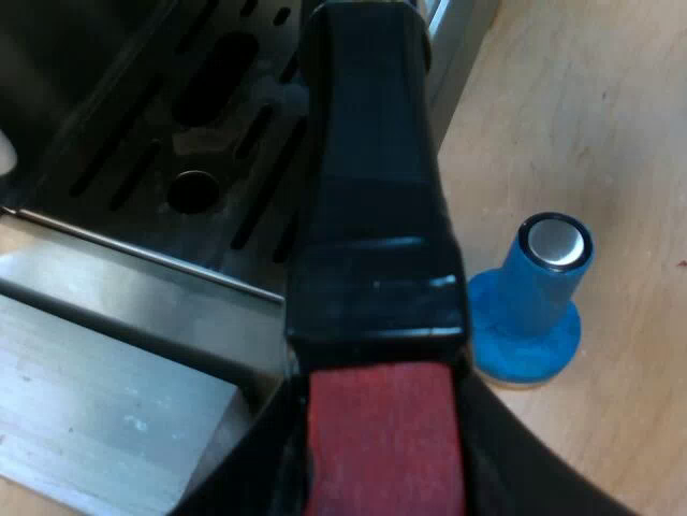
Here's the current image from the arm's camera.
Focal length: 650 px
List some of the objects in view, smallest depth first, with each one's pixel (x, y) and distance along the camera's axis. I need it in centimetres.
- blue coffee tamper: [526, 323], 23.8 cm
- silver espresso machine: [154, 154], 24.8 cm

